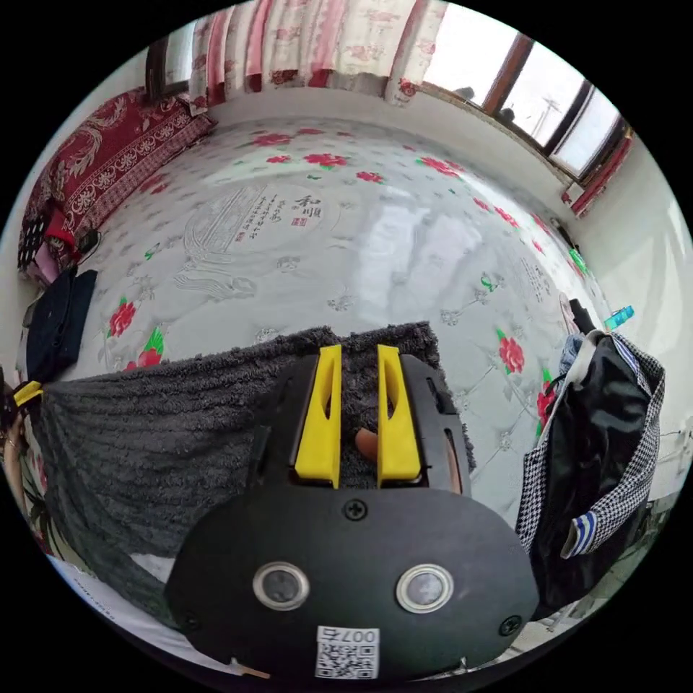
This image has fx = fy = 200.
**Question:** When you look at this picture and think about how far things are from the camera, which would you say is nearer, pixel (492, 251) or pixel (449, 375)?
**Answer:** pixel (449, 375)

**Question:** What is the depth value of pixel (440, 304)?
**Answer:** 36.7 cm

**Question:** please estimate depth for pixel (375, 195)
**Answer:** 47.2 cm

